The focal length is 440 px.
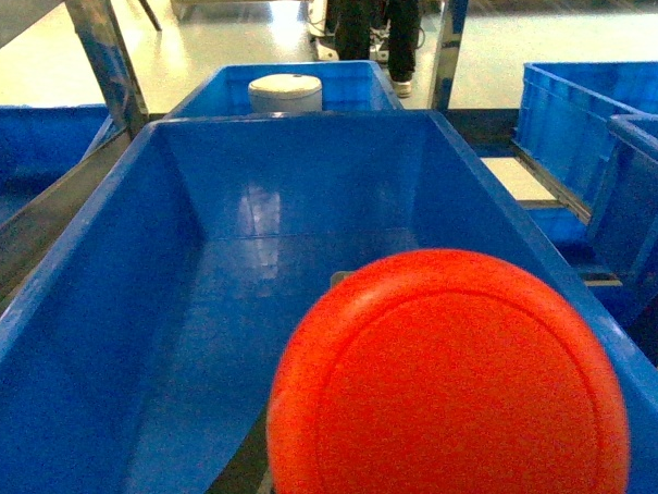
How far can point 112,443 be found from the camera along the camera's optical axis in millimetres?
344

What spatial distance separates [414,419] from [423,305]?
1.7 cm

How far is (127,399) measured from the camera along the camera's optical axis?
379 millimetres

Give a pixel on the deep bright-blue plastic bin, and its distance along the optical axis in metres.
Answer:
[72,318], 0.303 metres

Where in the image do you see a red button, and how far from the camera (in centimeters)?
[451,387], 6.2 centimeters

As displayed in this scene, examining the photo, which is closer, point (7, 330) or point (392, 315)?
point (392, 315)

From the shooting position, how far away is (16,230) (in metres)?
0.604

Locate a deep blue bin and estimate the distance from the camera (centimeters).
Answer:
[218,285], 54.4 centimeters

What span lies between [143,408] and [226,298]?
0.524 feet

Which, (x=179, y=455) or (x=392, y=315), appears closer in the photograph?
(x=392, y=315)

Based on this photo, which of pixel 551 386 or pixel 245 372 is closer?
pixel 551 386

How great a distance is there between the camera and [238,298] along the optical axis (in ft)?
1.721

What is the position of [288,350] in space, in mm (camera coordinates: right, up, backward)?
(-7, -17, -72)

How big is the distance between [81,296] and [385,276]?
31.4cm

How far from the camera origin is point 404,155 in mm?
570

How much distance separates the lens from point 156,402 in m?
0.410

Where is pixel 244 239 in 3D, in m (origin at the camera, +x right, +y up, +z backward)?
(-0.118, 0.009, -0.618)

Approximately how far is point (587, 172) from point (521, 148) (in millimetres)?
253

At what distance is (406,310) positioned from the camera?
0.208ft

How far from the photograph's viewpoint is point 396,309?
0.064 m
